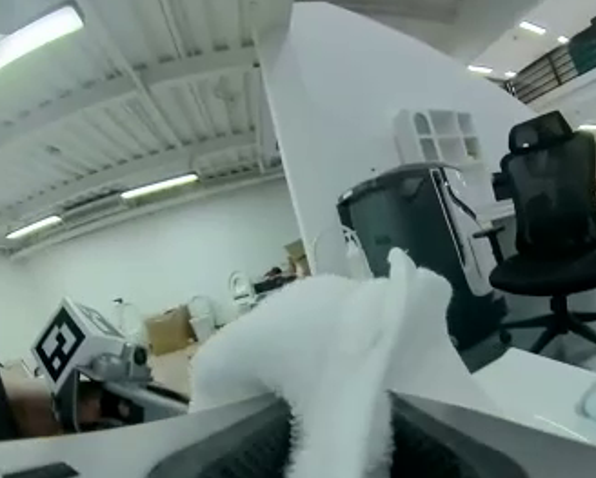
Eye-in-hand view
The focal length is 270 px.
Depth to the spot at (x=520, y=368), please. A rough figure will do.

13 inches

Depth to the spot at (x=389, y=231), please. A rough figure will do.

53 inches

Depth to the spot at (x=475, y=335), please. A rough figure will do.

49 inches

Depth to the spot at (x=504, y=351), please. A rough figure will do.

42 inches

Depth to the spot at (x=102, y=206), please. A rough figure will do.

172 inches

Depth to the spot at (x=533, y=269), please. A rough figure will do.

35 inches

